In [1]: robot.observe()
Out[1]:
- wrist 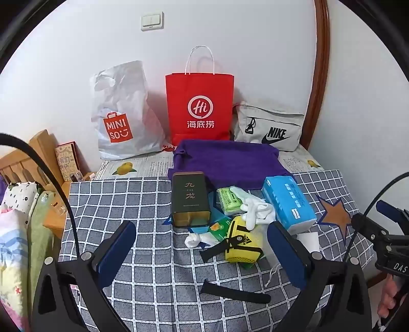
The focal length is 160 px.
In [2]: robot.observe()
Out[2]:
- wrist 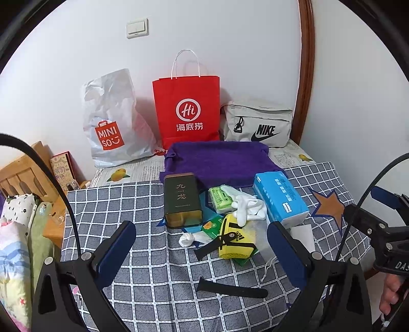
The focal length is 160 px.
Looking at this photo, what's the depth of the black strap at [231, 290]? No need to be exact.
The image puts the black strap at [231, 290] at a depth of 23 cm.

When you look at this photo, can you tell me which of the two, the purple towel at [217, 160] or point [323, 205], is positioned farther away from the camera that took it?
Out of the purple towel at [217, 160] and point [323, 205], the one further from the camera is the purple towel at [217, 160].

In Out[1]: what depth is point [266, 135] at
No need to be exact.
In camera coordinates, point [266, 135] has a depth of 55 cm.

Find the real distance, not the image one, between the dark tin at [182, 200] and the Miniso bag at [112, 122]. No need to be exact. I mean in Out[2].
Measured point to point, the dark tin at [182, 200] and the Miniso bag at [112, 122] are 32 cm apart.

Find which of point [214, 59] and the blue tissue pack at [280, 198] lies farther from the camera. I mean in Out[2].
Ranking point [214, 59] and the blue tissue pack at [280, 198] by depth, the farther comes out as point [214, 59].

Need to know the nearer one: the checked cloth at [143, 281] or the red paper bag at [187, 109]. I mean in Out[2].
Comparing how far the checked cloth at [143, 281] and the red paper bag at [187, 109] are from the camera, the nearer is the checked cloth.

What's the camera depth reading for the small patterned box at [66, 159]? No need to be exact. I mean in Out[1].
By my estimate, the small patterned box at [66, 159] is 61 cm from the camera.

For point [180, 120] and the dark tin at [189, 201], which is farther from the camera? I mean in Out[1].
Depth comparison of point [180, 120] and the dark tin at [189, 201]: the farther is point [180, 120].

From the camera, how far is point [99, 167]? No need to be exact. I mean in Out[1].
The distance from the camera to point [99, 167] is 75 cm.

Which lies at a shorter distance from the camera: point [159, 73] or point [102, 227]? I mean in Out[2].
Of point [159, 73] and point [102, 227], the lower depth value goes to point [102, 227].

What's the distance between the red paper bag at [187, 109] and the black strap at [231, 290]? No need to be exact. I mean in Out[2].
The Euclidean distance from the red paper bag at [187, 109] to the black strap at [231, 290] measures 53 cm.

